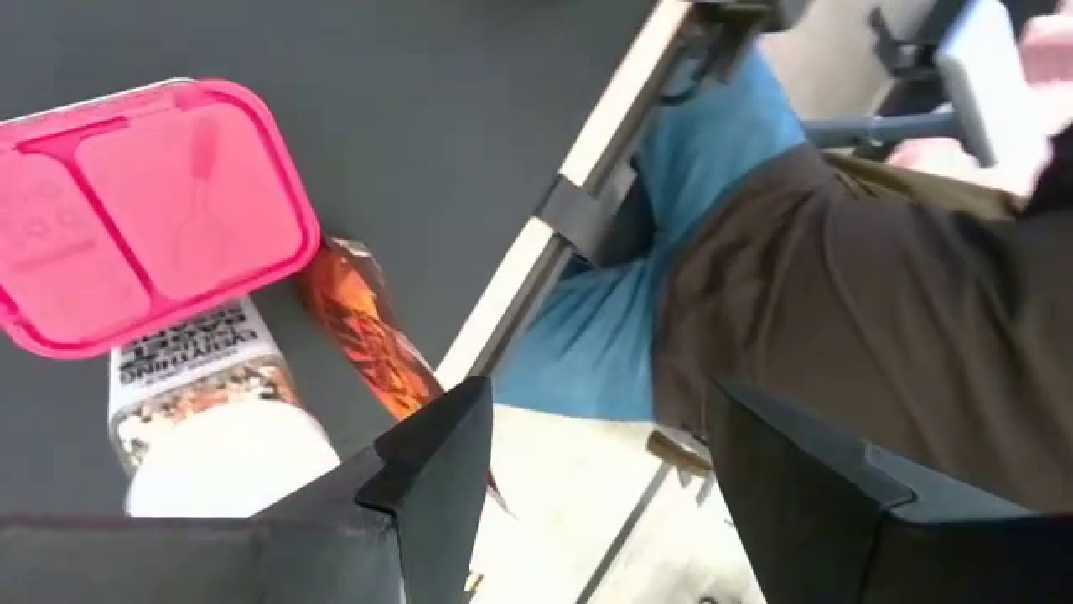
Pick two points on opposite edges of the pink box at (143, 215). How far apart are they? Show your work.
True size ≈ 5.2 cm
Edges: (113, 96), (171, 322)
Size in pixels = sqrt((171 - 113)^2 + (322 - 96)^2) = 233 px
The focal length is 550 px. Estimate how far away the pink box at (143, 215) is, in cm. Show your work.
Distance from the camera = focal length * true size / size in pixels = 550 * 5.2 / 233 = 12.3 cm
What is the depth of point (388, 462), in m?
0.068
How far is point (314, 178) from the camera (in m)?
0.213
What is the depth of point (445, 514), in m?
0.076
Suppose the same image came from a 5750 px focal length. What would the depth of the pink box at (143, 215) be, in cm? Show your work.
Distance from the camera = focal length * true size / size in pixels = 5750 * 5.2 / 233 = 128.3 cm
